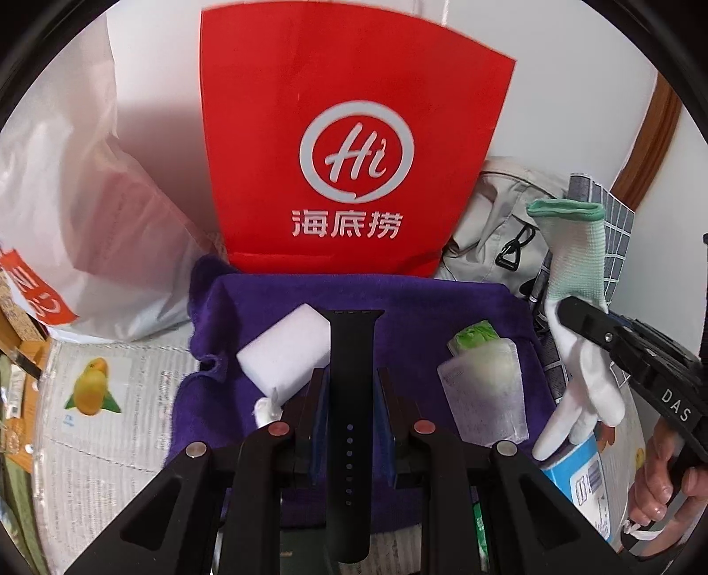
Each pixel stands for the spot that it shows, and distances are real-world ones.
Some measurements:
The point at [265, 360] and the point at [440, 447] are 16.1 cm apart.
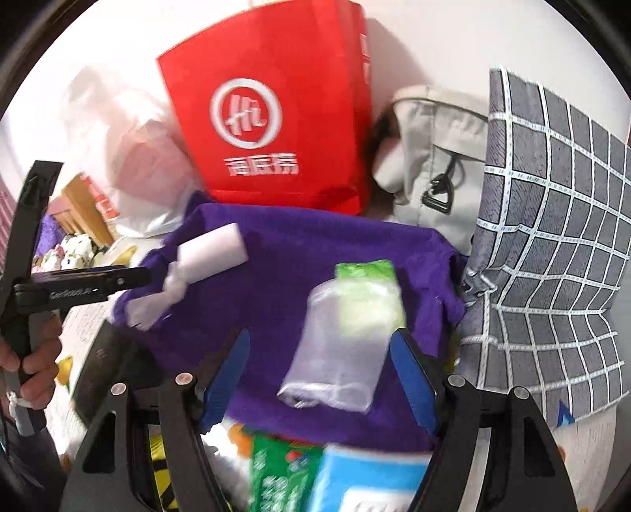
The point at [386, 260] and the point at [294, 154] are 14.5 cm apart.
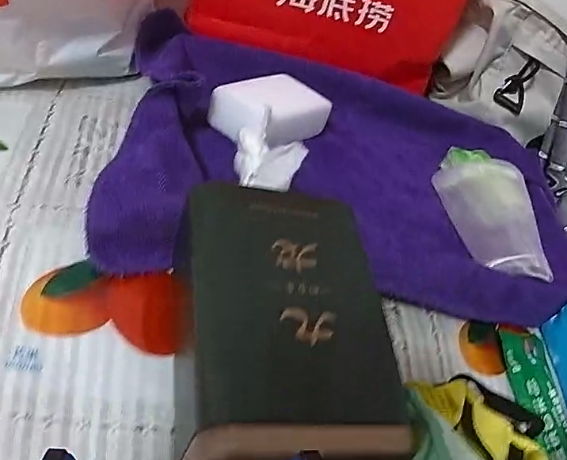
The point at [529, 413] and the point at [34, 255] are 27.4 cm apart.
